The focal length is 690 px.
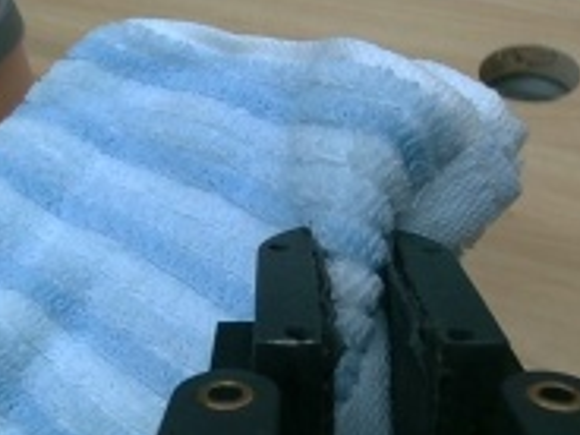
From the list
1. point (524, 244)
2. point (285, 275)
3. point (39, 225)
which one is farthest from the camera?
point (524, 244)

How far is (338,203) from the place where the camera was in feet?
0.35

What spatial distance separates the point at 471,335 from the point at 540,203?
227 mm

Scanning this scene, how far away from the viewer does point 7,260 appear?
0.425 feet

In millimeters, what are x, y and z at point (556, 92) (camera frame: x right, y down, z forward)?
(129, -60, 335)

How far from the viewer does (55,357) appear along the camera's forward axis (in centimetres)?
11.1

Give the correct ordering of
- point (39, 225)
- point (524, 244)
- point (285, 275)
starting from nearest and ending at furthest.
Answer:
1. point (285, 275)
2. point (39, 225)
3. point (524, 244)

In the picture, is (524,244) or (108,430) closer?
(108,430)

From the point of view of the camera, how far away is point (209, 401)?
2.70 inches

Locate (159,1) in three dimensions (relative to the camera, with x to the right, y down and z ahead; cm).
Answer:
(-8.5, -14.0, 45.0)

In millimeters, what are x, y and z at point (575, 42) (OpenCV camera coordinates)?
(149, -92, 362)

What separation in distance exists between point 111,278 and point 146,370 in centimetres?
2.5

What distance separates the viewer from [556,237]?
10.72 inches

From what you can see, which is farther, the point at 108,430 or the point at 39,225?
the point at 39,225

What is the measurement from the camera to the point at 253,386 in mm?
70

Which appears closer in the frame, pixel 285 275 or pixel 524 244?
pixel 285 275

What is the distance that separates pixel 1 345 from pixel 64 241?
28 mm

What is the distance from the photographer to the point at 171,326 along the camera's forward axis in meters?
0.11

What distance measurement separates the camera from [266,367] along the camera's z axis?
0.249 feet

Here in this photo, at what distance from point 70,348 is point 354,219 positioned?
5.1 cm

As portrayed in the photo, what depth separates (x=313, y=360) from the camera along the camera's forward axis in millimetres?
76

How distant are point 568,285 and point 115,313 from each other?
19.3 cm

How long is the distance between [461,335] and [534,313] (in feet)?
0.61
